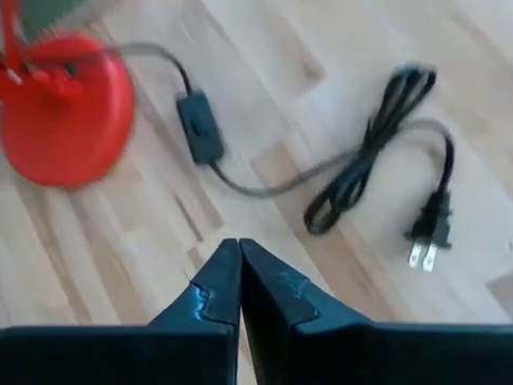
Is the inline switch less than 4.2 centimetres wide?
yes
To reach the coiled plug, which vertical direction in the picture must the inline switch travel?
down
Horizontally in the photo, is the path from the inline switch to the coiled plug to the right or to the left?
right
